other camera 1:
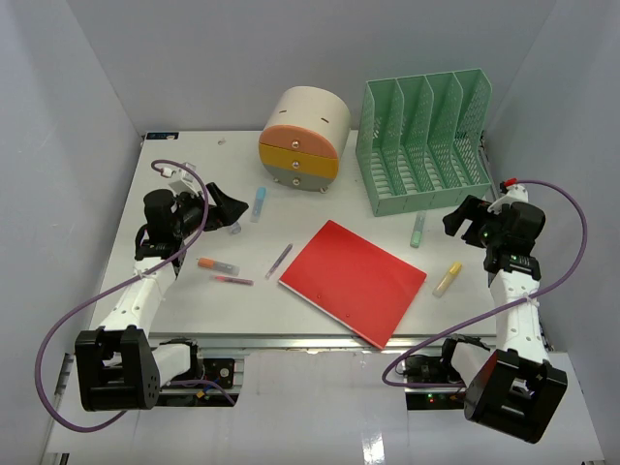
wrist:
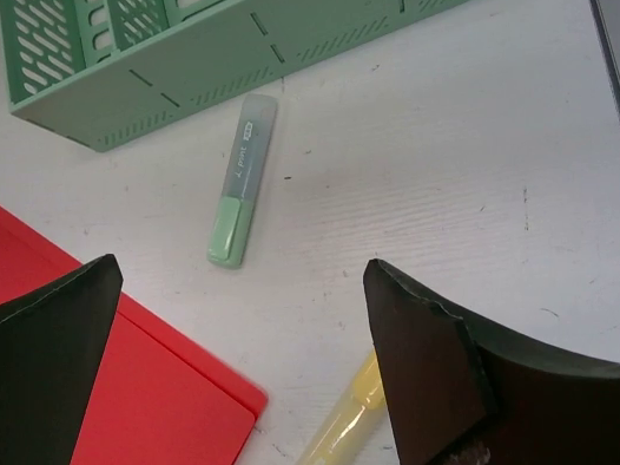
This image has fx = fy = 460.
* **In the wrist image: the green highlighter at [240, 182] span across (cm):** 2.3
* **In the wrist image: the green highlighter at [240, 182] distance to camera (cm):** 30.5
